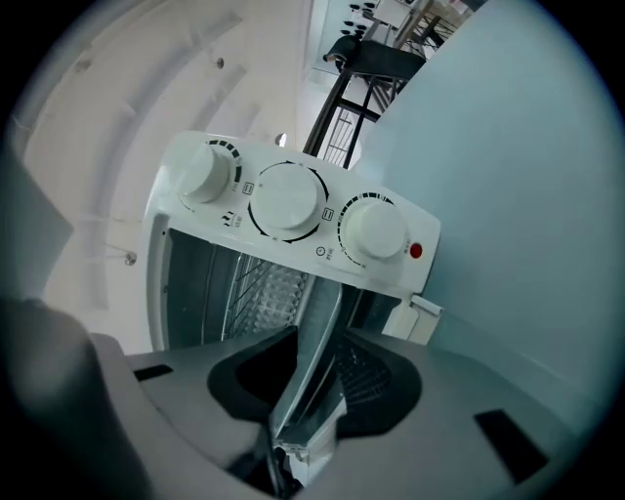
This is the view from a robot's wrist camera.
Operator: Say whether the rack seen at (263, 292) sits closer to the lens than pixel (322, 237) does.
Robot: No.
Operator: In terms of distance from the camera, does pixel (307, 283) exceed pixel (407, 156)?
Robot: Yes.
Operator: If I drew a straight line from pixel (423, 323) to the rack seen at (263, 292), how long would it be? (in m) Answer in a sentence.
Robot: The segment joining pixel (423, 323) and the rack seen at (263, 292) has a length of 0.338 meters.
